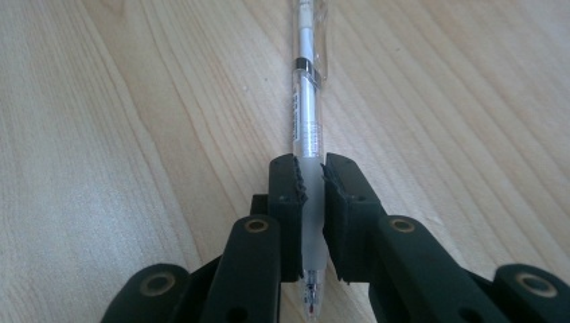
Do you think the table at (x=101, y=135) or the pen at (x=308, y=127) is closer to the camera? the pen
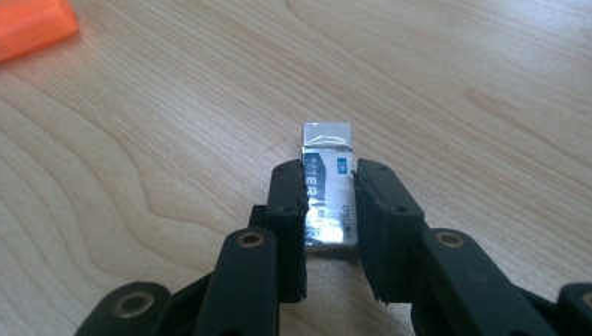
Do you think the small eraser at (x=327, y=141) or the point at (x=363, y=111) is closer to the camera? the small eraser at (x=327, y=141)
